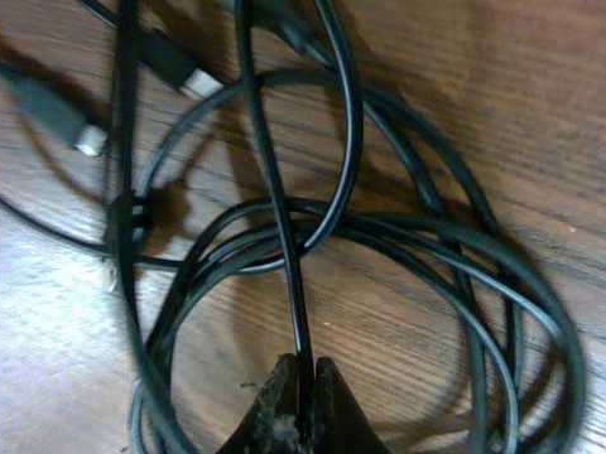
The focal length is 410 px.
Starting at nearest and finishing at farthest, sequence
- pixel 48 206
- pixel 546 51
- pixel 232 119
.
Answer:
pixel 546 51
pixel 232 119
pixel 48 206

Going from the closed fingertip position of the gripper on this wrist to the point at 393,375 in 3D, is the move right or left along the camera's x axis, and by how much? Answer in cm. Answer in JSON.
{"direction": "right", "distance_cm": 2.3}

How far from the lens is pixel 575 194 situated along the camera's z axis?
3.49 inches

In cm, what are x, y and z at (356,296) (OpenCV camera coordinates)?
(1.5, 1.9, 11.1)

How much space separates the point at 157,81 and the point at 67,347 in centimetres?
10.3

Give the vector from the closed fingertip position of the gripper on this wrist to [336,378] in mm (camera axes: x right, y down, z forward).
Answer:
(5, -5, -16)

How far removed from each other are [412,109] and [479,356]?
63 mm

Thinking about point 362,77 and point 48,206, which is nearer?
point 362,77

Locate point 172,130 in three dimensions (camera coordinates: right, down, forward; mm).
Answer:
(-37, -27, 116)

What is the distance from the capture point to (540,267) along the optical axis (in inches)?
3.71

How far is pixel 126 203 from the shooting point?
119mm

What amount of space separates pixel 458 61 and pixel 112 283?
0.122 m

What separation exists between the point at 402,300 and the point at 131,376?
99 millimetres

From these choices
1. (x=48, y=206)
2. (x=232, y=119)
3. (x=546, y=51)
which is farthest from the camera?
(x=48, y=206)

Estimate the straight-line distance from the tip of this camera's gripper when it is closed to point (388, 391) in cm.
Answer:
3.1

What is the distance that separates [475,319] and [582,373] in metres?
0.027

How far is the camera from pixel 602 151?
8.5 centimetres

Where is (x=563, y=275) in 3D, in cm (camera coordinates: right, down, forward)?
(6.0, 1.1, 9.3)

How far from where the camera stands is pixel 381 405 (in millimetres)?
115

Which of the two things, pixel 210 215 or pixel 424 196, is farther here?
pixel 210 215

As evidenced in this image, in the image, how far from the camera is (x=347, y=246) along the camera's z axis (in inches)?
4.26

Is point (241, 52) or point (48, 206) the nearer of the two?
point (241, 52)

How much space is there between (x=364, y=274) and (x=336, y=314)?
0.048 ft

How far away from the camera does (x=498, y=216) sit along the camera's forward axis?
0.311 feet

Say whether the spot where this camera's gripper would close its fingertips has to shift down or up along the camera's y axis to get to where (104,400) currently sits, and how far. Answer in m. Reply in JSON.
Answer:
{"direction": "down", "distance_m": 0.030}

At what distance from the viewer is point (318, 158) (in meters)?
0.106

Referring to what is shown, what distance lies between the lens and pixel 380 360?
11.2 cm
